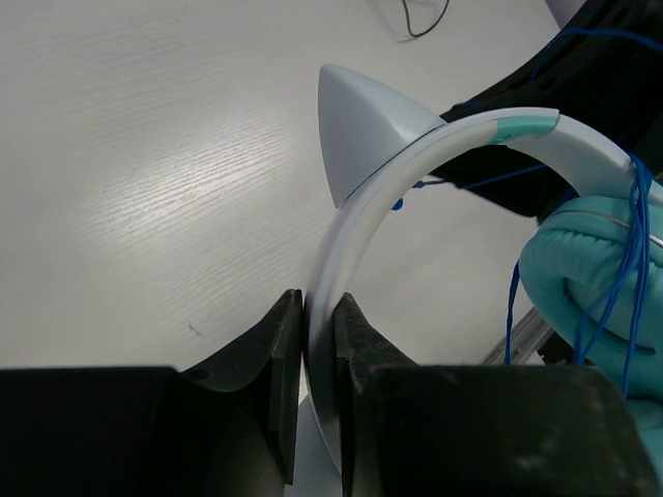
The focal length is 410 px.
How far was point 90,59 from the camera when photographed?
309 millimetres

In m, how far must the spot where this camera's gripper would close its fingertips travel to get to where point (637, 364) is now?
0.133

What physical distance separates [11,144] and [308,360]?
0.930ft

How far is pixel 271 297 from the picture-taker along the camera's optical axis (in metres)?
0.337

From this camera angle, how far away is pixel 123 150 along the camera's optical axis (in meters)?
0.307

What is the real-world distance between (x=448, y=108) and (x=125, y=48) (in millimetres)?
336

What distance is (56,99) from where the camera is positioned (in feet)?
0.961

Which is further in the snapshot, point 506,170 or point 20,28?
point 20,28

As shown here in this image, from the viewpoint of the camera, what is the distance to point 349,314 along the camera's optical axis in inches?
4.53

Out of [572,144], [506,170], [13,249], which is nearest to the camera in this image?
[572,144]

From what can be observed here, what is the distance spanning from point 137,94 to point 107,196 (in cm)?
8.8

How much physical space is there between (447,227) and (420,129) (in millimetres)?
324

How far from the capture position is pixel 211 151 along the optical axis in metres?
0.338

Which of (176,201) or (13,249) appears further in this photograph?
(176,201)

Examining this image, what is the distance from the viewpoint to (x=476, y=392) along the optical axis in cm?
3.3

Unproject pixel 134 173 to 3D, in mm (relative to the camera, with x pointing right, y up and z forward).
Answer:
(-153, 62, 307)

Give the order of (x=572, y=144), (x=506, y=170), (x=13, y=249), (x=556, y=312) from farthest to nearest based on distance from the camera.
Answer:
(x=13, y=249) > (x=506, y=170) > (x=556, y=312) > (x=572, y=144)

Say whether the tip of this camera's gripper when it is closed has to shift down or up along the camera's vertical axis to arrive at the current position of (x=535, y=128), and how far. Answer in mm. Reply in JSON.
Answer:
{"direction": "up", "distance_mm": 56}

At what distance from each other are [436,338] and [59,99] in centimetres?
37.7

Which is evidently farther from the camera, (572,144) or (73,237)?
(73,237)

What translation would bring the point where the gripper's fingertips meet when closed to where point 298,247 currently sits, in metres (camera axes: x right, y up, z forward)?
(-0.025, 0.022, 0.206)

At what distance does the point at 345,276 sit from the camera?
126 millimetres

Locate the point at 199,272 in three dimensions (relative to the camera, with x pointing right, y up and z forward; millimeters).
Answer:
(-105, -14, 315)

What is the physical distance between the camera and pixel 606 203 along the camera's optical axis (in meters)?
0.142

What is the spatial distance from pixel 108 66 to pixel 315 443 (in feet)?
1.044

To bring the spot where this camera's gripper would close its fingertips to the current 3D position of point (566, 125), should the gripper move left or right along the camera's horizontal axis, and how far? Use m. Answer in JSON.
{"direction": "right", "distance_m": 0.082}

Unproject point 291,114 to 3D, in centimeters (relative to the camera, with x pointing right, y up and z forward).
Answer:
(-4.0, 13.1, 37.8)
